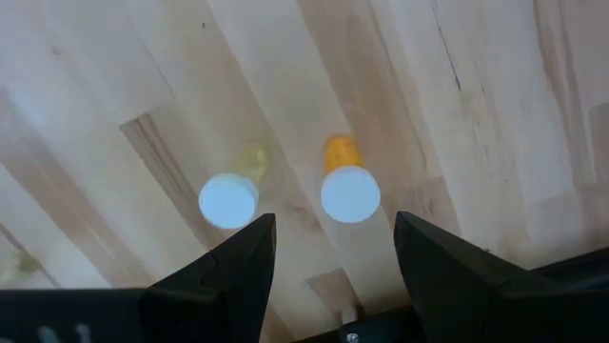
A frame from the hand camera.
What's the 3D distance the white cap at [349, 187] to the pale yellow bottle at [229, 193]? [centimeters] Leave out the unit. 5.4
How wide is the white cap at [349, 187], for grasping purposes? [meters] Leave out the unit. 0.026
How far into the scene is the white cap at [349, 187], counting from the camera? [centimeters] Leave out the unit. 13.7
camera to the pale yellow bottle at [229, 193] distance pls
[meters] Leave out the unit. 0.137
